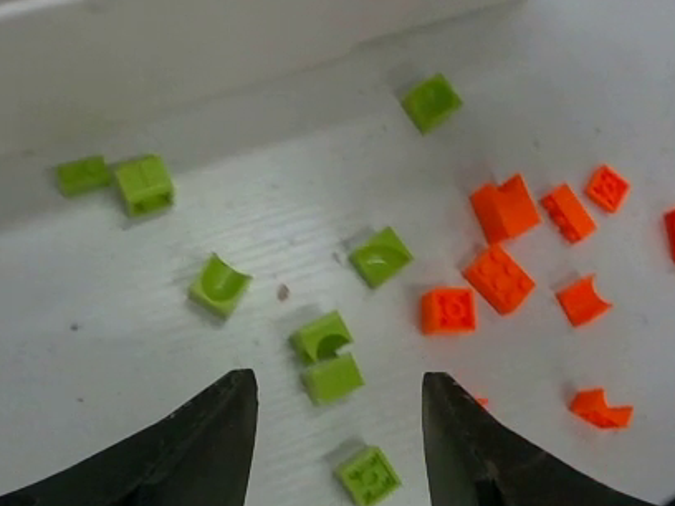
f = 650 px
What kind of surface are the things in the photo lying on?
They are lying on a flat, whitish-grey surface with a few dark specks.
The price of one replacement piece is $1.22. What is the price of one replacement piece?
One replacement piece costs $1.22.
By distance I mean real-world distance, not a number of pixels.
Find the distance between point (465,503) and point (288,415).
approximately 143 mm
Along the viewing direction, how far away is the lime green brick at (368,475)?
approximately 217 mm
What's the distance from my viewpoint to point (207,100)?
approximately 249 mm
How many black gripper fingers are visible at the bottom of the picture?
There are two black gripper fingers.
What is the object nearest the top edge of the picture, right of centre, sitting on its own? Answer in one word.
Brick
